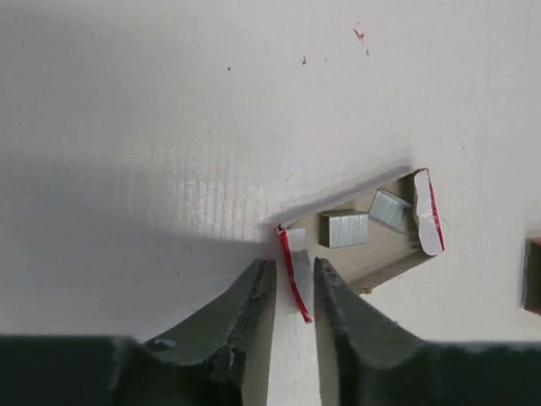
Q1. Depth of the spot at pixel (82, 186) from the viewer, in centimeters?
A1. Approx. 12.8 cm.

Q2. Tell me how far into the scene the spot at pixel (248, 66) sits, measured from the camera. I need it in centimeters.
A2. Approx. 14.7 cm.

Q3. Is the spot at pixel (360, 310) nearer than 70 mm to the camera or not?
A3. No.

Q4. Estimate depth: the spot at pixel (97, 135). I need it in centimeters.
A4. Approx. 12.9 cm.

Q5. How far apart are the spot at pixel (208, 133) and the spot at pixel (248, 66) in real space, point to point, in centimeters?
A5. Approx. 2.8 cm.

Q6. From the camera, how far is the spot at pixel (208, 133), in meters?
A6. Approx. 0.143 m.

